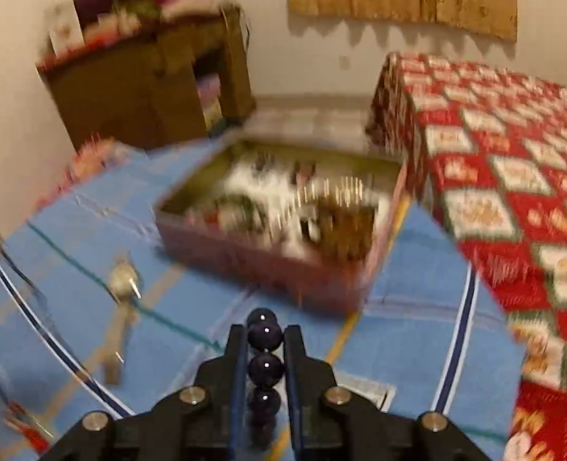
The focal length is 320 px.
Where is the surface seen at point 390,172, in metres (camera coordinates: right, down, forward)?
(0.104, -0.057, 0.295)

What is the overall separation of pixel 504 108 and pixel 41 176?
5.447 ft

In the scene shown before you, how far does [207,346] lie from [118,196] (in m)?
0.261

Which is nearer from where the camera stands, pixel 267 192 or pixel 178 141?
pixel 267 192

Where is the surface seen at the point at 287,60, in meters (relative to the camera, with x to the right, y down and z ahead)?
(0.043, -1.165, 1.961)

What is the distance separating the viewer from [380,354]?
187mm

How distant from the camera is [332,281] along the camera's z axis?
0.202 m

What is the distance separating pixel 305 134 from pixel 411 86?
118.6cm

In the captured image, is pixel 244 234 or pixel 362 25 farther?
pixel 362 25

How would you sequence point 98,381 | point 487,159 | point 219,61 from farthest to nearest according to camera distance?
point 219,61
point 487,159
point 98,381

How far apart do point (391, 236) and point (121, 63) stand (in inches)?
46.37

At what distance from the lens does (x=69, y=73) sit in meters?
0.995

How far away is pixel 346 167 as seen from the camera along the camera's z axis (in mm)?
322

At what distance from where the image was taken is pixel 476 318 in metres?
0.179

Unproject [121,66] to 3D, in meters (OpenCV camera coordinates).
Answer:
(-0.597, -0.638, 0.977)

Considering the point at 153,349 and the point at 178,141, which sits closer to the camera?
the point at 153,349

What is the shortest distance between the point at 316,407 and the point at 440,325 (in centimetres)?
14.6

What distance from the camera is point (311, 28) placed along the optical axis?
1.769 m

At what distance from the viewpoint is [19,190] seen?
38.61 inches

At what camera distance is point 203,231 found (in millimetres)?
240

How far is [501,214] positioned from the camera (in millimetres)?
298

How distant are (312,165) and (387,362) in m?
0.225

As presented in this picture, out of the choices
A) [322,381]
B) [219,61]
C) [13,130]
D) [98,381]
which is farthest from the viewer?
[219,61]
